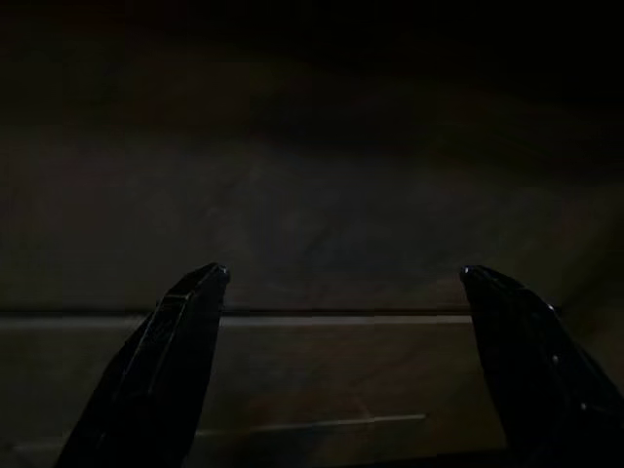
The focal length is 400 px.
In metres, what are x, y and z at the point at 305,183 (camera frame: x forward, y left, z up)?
(0.180, 0.004, 0.021)

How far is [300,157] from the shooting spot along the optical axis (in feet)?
0.56

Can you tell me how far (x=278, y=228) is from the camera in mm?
198

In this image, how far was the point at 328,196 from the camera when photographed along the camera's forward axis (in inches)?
7.36

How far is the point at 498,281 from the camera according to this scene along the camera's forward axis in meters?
0.10

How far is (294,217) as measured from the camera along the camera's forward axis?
0.637 feet

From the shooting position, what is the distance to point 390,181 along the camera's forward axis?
0.604 feet

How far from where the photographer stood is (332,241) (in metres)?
0.21

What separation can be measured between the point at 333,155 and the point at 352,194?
0.03 m

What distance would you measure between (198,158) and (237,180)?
20 millimetres

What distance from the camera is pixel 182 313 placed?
0.271ft

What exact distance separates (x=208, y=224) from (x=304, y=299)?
80 mm

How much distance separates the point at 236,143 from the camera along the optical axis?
0.527 feet

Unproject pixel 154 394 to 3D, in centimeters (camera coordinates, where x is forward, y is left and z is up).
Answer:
(7.0, 2.8, -2.9)

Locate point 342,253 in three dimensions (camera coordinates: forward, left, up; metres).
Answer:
(0.215, -0.015, -0.013)
